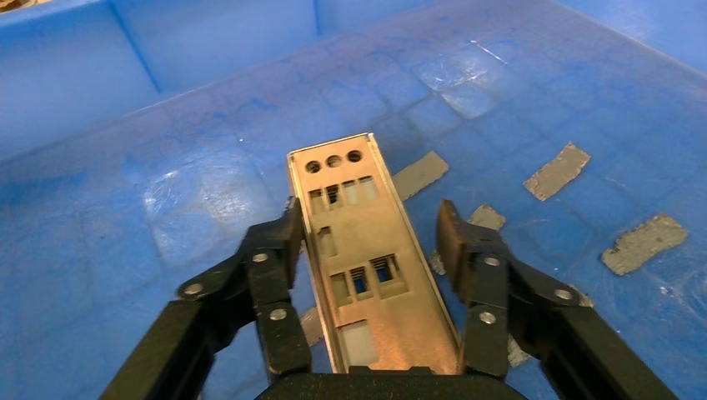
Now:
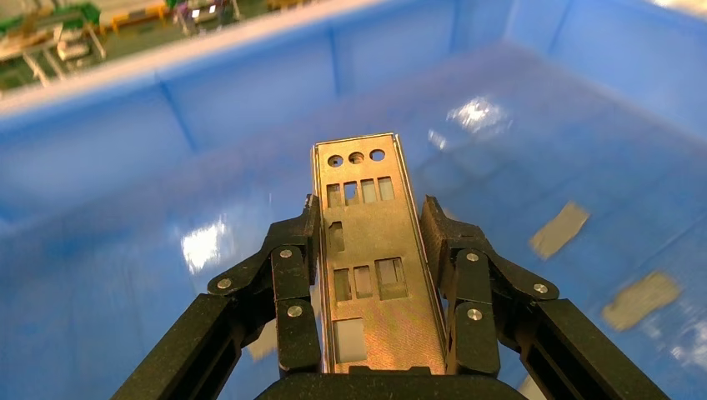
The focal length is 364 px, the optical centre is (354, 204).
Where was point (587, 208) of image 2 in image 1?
[588, 150]
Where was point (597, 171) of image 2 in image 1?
[599, 112]
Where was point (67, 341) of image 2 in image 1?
[9, 294]
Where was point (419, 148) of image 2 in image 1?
[407, 89]
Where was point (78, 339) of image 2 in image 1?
[22, 292]
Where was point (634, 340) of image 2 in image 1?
[636, 284]
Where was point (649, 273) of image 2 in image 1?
[654, 216]
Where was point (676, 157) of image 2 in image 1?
[684, 98]
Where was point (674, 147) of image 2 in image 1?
[682, 87]
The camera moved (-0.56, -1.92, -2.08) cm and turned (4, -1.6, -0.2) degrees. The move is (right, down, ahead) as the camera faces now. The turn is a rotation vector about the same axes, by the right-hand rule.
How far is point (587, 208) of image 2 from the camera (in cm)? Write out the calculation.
In image 1: (588, 150)
Lens distortion: small
With the camera's turn undone = (588, 150) rotated by (-4, 1.6, 0.2) degrees = (601, 176)
Disparity in y = 176 - 208 = -32 px
Pixels from centre = 176 - 204 = -28 px
Depth = (focal length × move down - pixels from centre × move ahead) / disparity = (364 × (-1.92) - (-28) × (-2.08)) / (-32) = (-698.88 - 58.24) / (-32) = -757.12 / (-32) = 23.7 cm
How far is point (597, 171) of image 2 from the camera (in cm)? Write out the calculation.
In image 1: (599, 112)
Lens distortion: small
With the camera's turn undone = (599, 112) rotated by (-4, 1.6, 0.2) degrees = (610, 138)
Disparity in y = 138 - 171 = -33 px
Pixels from centre = 138 - 204 = -66 px
Depth = (focal length × move down - pixels from centre × move ahead) / disparity = (364 × (-1.92) - (-66) × (-2.08)) / (-33) = (-698.88 - 137.28) / (-33) = -836.16 / (-33) = 25.3 cm
